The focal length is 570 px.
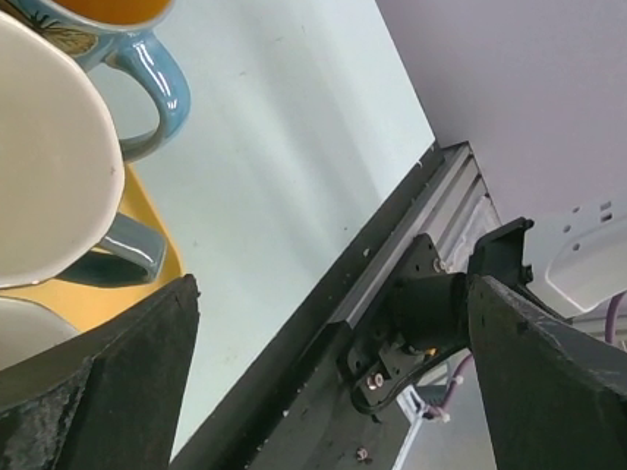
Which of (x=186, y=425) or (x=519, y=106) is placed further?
(x=519, y=106)

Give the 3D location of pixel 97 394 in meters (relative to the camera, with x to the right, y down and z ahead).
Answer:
(-0.034, 0.025, 0.091)

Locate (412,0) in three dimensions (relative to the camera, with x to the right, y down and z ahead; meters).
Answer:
(0.119, -0.282, 0.675)

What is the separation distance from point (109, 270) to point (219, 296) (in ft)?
0.48

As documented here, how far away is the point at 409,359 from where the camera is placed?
49.9 centimetres

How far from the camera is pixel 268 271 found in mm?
404

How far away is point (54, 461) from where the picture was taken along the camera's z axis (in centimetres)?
7.8

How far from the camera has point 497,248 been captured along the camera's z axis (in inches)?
17.09

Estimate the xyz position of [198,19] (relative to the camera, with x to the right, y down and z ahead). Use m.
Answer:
(-0.080, -0.150, 0.397)

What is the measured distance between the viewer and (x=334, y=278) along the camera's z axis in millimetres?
473

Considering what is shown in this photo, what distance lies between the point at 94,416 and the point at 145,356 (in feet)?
0.08

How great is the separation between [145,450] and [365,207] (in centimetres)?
42.2

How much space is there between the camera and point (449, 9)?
0.66 meters

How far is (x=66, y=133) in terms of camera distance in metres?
0.19

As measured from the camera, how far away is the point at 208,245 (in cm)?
36.5

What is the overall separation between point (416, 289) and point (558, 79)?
13.28 inches

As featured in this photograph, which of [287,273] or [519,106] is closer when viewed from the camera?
[287,273]

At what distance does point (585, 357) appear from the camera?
3.49 inches

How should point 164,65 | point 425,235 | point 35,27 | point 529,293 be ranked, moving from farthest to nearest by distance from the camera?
point 425,235
point 529,293
point 164,65
point 35,27

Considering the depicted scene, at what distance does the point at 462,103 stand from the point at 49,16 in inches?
23.72

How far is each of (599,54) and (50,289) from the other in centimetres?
59.9

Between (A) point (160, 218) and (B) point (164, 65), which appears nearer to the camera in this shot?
(B) point (164, 65)

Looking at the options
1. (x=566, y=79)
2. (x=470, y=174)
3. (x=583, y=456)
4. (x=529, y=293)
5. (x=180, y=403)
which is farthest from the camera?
(x=470, y=174)
